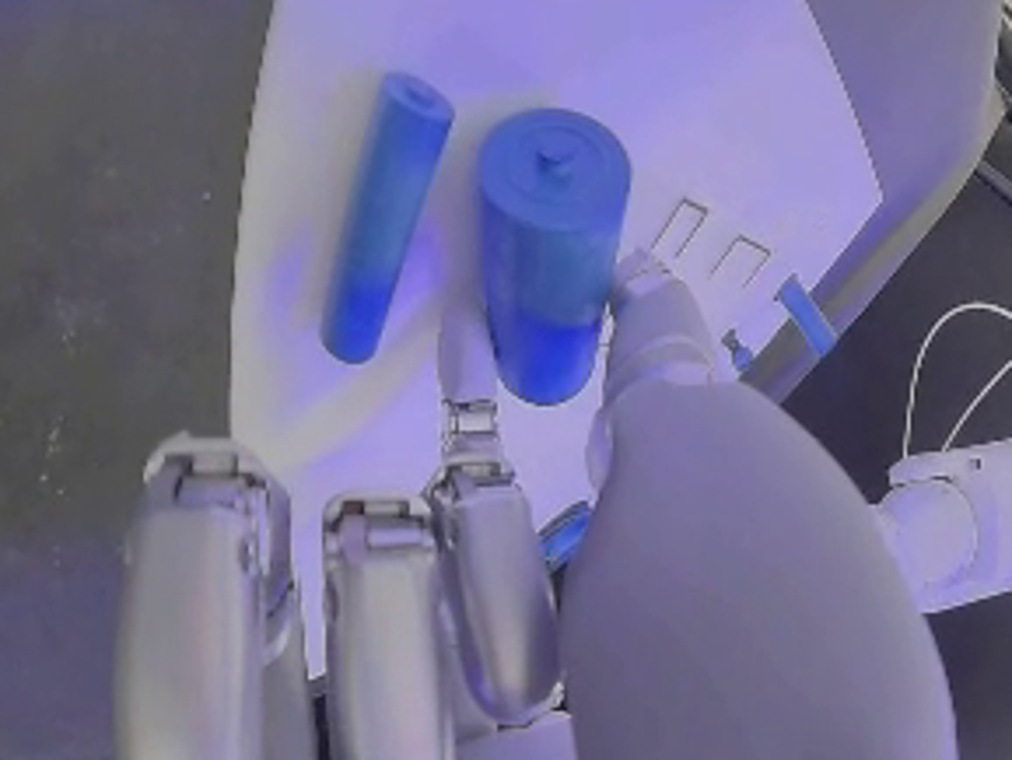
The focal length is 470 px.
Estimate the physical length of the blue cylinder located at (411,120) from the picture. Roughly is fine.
I'd say 5 cm.
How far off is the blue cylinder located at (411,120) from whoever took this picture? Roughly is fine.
Estimated at 7 cm.
